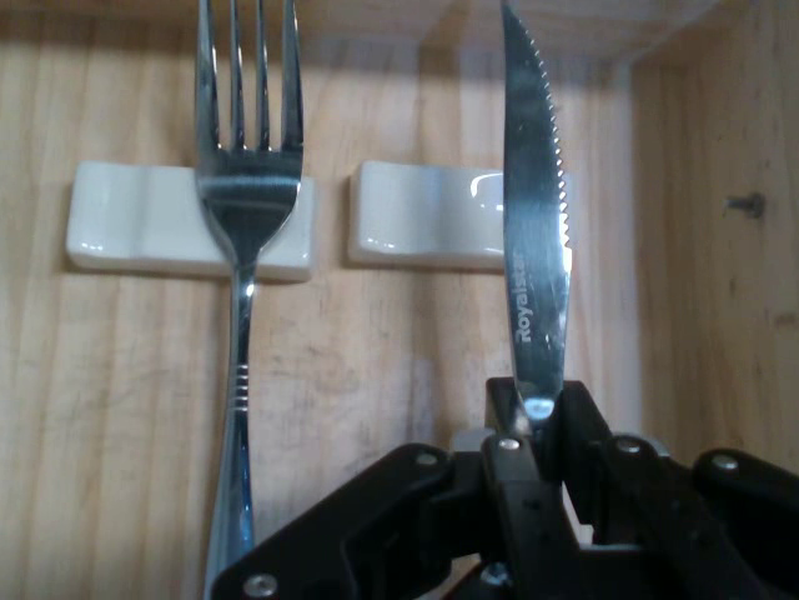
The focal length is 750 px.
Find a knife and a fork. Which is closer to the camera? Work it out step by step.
Knife: at (537, 230), depth ≈ 18.0 cm
Fork: at (247, 186), depth ≈ 23.7 cm
Depths: 18.0 < 23.7
Closer: knife
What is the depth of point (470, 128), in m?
0.277
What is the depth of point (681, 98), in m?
0.289
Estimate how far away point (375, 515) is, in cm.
11.9
